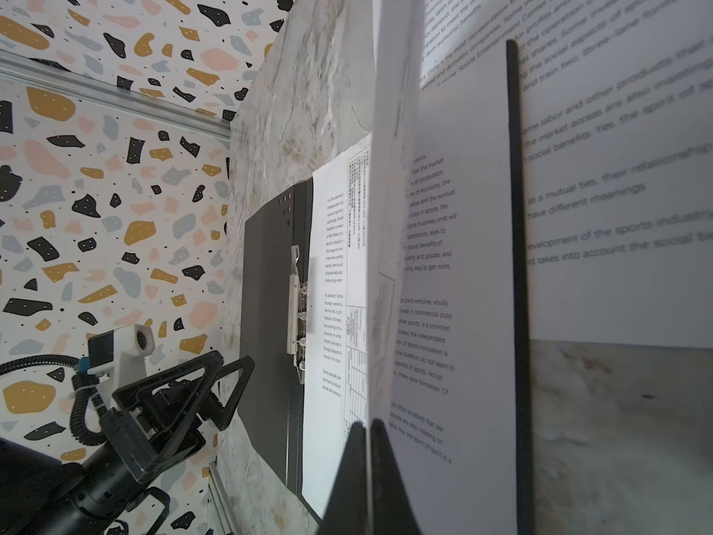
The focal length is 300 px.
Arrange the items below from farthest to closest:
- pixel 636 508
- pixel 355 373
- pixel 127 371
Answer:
pixel 127 371, pixel 355 373, pixel 636 508

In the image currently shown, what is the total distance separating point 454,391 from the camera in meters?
0.157

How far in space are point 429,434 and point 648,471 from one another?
9.6cm

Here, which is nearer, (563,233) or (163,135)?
(563,233)

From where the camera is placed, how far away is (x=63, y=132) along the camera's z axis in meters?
0.593

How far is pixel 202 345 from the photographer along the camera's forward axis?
0.703 meters

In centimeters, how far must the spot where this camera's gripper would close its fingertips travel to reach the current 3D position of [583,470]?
8.8

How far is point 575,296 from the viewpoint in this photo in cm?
11.4

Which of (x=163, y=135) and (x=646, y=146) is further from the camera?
(x=163, y=135)

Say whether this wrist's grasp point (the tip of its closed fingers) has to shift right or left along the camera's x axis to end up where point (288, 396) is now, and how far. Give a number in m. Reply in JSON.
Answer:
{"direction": "left", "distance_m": 0.076}

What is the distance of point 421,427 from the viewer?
175 millimetres

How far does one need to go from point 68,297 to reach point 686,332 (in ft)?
2.682

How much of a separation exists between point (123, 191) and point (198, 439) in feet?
1.772

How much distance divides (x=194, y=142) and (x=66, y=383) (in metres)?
0.520

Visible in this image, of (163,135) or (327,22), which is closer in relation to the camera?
(327,22)

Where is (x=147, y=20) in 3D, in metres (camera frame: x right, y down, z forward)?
(-0.319, -0.355, 0.468)

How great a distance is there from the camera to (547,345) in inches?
4.83

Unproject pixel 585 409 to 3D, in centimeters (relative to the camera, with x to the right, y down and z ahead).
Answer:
(8.7, 5.0, 11.0)

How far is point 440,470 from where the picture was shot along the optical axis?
162 millimetres

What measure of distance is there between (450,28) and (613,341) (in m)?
0.176

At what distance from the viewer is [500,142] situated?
0.467ft

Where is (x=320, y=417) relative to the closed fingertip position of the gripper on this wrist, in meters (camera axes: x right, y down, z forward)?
(-0.035, 0.077, 0.179)

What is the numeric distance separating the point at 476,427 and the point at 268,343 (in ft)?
0.978

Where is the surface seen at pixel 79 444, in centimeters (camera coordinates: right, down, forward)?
(-51.9, 31.2, 58.5)

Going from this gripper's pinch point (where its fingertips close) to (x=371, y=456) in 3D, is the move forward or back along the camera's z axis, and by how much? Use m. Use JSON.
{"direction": "back", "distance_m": 0.018}

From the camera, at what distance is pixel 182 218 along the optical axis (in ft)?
2.277

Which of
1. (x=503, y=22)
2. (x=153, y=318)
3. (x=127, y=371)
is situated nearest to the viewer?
(x=503, y=22)
